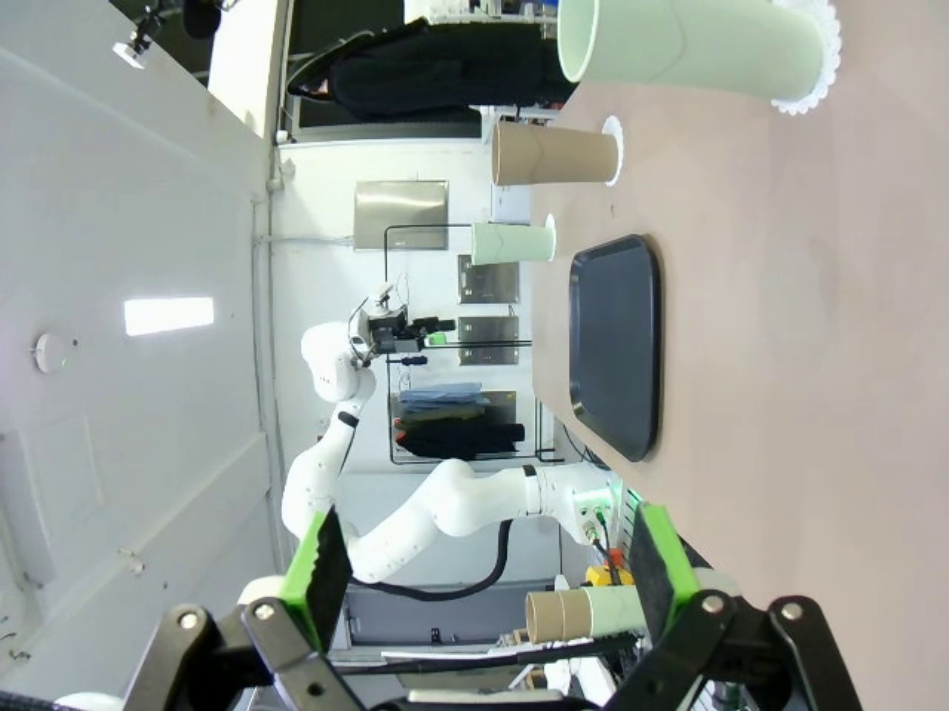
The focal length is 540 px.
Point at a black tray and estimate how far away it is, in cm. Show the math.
Pixel: (616, 344)
Edges: (616, 240), (616, 449)
Apparent span = 449 − 240 = 209 px
Physical span ≈ 26.5 cm
Depth = focal length × physical span / apparent span = 540 × 26.5 / 209 = 68.5 cm
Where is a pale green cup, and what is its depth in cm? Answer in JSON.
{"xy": [690, 45], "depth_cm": 24.4}
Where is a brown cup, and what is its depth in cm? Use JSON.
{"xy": [552, 154], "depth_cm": 63.0}
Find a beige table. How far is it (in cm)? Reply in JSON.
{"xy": [799, 341], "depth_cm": 32.0}
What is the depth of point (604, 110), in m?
0.69
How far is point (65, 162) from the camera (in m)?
1.53
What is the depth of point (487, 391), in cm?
436.6
